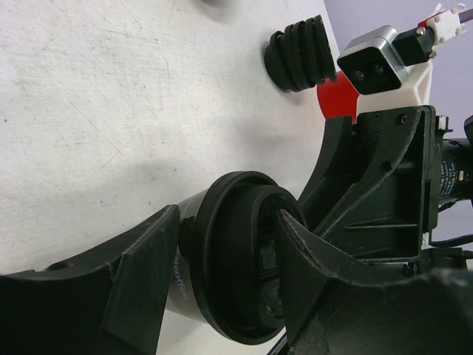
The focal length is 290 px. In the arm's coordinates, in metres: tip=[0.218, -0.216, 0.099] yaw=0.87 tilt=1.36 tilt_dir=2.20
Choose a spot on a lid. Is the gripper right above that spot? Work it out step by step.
Lid: pixel (236, 258)
Spot straight below the gripper: (225, 214)
Error right in the image ≈ -0.010 m, after correcting for the viewing angle (in raw pixels, the point is right of the landing spot)
Error up in the image ≈ -0.024 m
Image right, in the arm's axes = (cos(yaw), sin(yaw)) = (cos(0.87), sin(0.87)) = (0.645, 0.764)
Image up, in the arm's axes = (-sin(yaw), cos(yaw)) = (-0.764, 0.645)
Move = error right × image right + error up × image up = -0.010 × (0.645, 0.764) + (-0.024) × (-0.764, 0.645) = (0.012, -0.023) m
New position = tip + move = (0.218, -0.216) + (0.012, -0.023) = (0.230, -0.239) m
Distance to move = √(0.012² + (-0.023)²) = 0.026 m
Lined up (within 0.02 m)? 0.026 ≥ 0.02, so no
